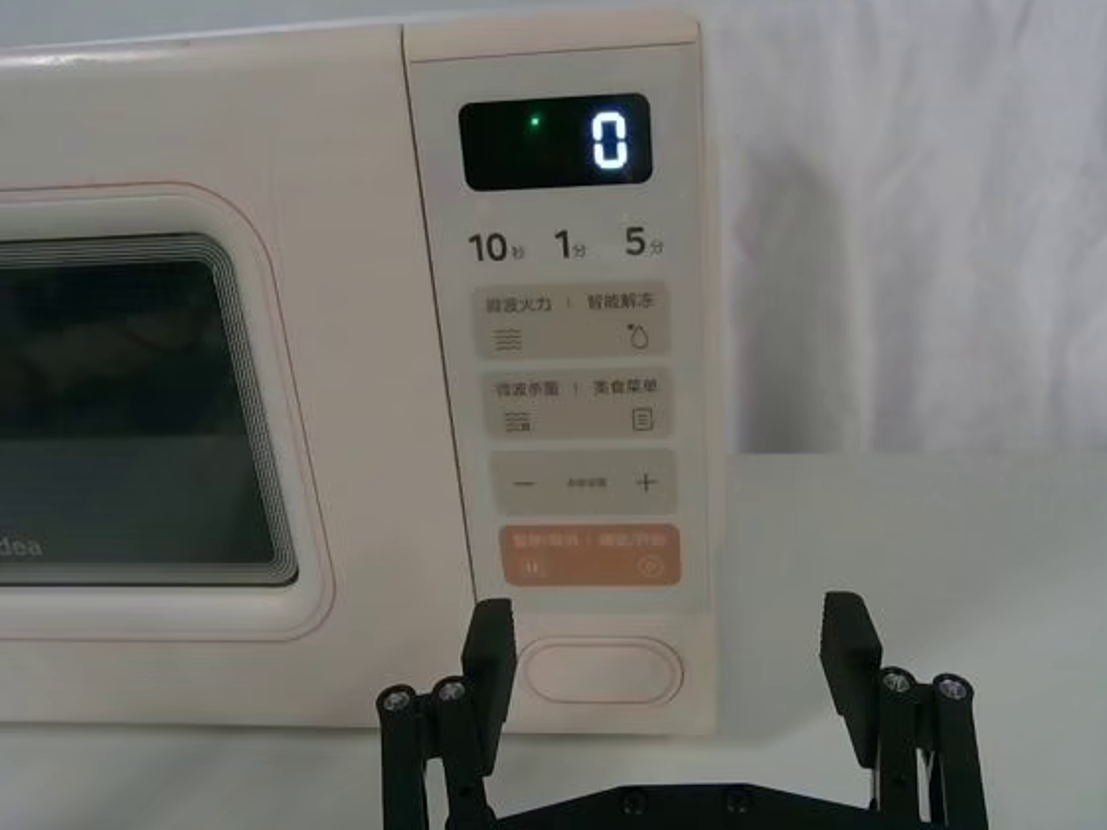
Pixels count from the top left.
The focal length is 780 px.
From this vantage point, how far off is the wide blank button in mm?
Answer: 270 mm
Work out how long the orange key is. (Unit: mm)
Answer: 59 mm
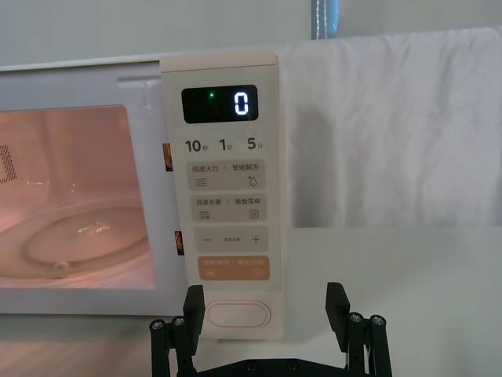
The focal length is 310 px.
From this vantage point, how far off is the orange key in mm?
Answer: 255 mm
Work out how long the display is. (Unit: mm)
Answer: 53 mm
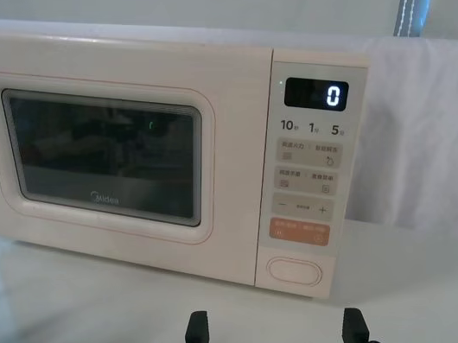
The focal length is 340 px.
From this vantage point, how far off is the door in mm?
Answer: 323 mm
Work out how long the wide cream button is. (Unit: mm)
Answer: 58 mm
